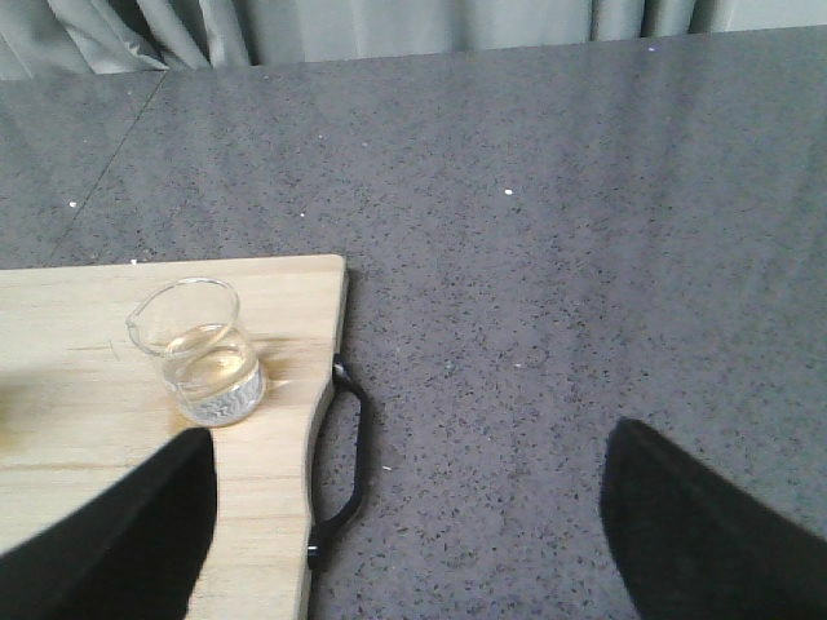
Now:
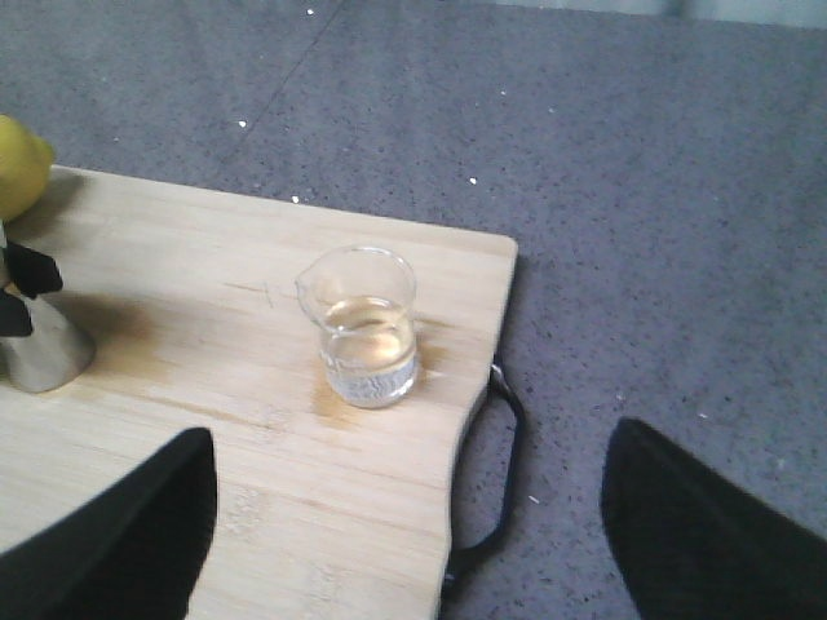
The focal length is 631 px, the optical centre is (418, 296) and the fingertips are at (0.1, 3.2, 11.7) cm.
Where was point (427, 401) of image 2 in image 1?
[276, 406]
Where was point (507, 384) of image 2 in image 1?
[350, 377]
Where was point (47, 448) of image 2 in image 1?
out of view
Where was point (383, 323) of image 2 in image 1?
[222, 348]
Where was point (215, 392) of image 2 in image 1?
[70, 447]
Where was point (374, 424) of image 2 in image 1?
[229, 438]
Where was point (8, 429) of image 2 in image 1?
out of view
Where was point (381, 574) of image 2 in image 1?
[250, 561]
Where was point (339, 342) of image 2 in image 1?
[181, 372]
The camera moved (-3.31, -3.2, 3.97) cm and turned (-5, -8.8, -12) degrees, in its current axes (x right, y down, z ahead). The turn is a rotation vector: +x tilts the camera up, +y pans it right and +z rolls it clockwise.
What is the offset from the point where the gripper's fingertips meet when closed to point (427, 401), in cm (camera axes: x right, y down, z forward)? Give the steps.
Match in image 1: (276, 406)
Lens distortion: small
Corrected for the turn = (276, 406) rotated by (5, 8.8, 12) degrees = (362, 327)
Disparity in y = 327 - 401 = -74 px
Pixels from centre = 327 - 296 = 31 px
Depth = (focal length * move down - pixels from centre * move ahead) / disparity = (631 * (-3.2) - 31 * 3.97) / (-74) = (-2019.2 - 123.07) / (-74) = -2142.27 / (-74) = 28.9 cm
Right of the camera = (x - centre x) * depth / focal length = (427 - 418) * 28.9 / 631 = 0.4 cm
Down from the camera = (y - centre y) * depth / focal length = (401 - 296) * 28.9 / 631 = 4.8 cm
From the fingertips = (right, down, depth) - fingertips = (0.4, 4.8, 28.9) - (0.1, 3.2, 11.7) = (0.3, 1.6, 17.2) cm
Would closing now pinch that exact spot? no
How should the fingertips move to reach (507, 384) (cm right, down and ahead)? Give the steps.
Match in image 1: (350, 377)
Lens distortion: small
Corrected for the turn = (350, 377) rotated by (5, 8.8, 12) degrees = (437, 316)
Disparity in x = 437 - 507 = -70 px
Pixels from centre = 437 - 418 = 19 px
Depth = (focal length * move right - pixels from centre * move ahead) / disparity = (631 * (-3.31) - 19 * 3.97) / (-70) = (-2088.61 - 75.43) / (-70) = -2164.04 / (-70) = 30.9 cm
Right of the camera = (x - centre x) * depth / focal length = (507 - 418) * 30.9 / 631 = 4.4 cm
Down from the camera = (y - centre y) * depth / focal length = (384 - 296) * 30.9 / 631 = 4.3 cm
From the fingertips = (right, down, depth) - fingertips = (4.4, 4.3, 30.9) - (0.1, 3.2, 11.7) = (4.3, 1.1, 19.2) cm
Would closing now pinch that exact spot? no
